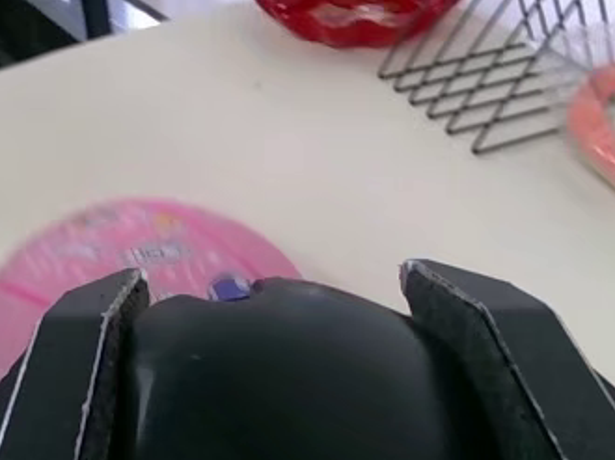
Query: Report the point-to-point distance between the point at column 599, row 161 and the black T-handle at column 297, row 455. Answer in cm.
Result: about 58.6 cm
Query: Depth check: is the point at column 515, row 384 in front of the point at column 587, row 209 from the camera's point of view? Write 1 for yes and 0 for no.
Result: 1
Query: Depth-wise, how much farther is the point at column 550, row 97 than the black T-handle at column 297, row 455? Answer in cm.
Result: about 65.0 cm
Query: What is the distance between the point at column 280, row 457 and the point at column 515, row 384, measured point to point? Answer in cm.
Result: about 2.2 cm
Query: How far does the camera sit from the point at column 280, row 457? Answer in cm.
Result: about 6.6 cm
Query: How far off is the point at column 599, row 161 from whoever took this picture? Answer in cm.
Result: about 60.2 cm
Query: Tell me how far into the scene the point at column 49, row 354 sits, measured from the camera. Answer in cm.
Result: about 6.9 cm
